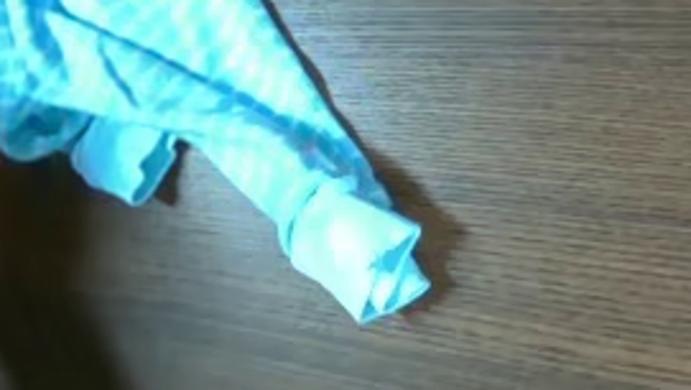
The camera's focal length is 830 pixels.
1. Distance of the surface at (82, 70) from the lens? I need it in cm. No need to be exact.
33
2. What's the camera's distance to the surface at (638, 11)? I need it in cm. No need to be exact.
26
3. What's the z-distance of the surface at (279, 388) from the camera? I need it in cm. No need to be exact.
32
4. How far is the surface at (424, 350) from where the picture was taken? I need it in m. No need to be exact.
0.29
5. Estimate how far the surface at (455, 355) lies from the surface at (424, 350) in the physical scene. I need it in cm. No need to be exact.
1
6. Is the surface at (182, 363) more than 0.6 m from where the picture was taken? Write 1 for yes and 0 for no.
0
